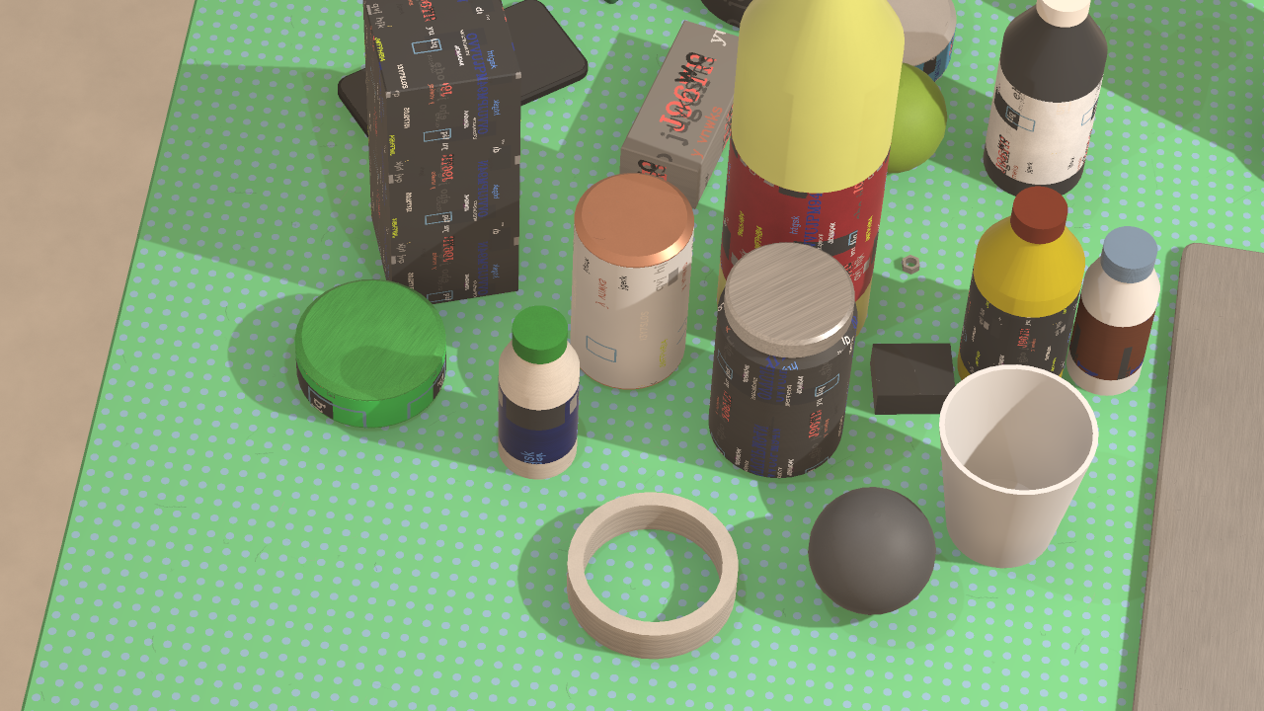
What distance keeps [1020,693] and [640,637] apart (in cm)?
20.8

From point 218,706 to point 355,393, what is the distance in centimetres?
19.8

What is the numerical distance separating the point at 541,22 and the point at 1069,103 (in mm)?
339

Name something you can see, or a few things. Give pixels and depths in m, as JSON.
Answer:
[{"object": "ball", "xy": [872, 550], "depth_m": 1.972}]

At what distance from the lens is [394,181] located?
204.0 cm

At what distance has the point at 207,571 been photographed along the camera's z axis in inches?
79.75

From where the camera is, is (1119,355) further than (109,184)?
No

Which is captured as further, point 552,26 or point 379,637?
point 552,26

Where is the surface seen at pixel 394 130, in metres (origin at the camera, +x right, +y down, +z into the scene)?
(-0.129, -0.122, 2.006)

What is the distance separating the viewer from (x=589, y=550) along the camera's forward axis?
6.654 feet

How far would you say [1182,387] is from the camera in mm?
2106

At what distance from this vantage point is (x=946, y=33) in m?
2.230

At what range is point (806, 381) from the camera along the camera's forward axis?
6.547 feet

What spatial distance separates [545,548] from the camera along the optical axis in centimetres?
204.2

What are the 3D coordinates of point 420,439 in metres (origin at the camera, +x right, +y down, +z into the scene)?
(-0.119, 0.048, 2.082)

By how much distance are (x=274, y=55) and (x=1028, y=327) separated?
1.671 ft

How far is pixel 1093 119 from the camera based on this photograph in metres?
2.172

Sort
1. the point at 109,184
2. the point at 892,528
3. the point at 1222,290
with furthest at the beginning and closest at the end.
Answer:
1. the point at 109,184
2. the point at 1222,290
3. the point at 892,528
